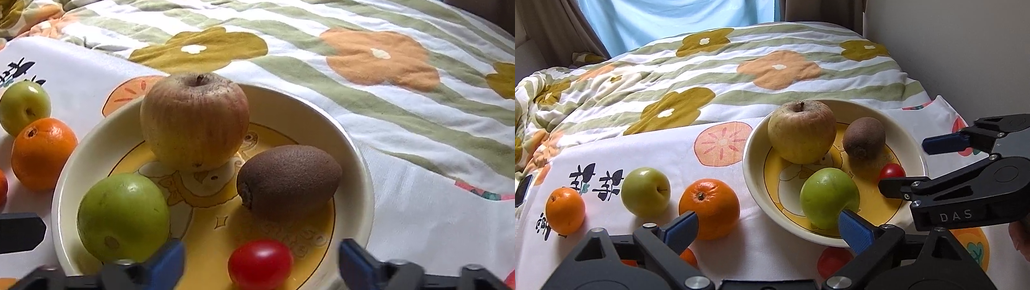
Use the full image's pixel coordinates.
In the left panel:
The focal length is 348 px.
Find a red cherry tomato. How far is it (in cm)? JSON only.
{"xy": [261, 267], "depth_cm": 16.7}
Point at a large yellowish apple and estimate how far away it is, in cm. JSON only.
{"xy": [194, 125], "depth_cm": 20.3}
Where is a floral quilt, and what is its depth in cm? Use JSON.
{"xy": [300, 16], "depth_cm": 83.6}
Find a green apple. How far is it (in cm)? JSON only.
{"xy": [123, 215], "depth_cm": 16.6}
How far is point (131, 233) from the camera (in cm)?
16.7
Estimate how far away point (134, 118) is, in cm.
25.3
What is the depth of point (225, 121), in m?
0.207
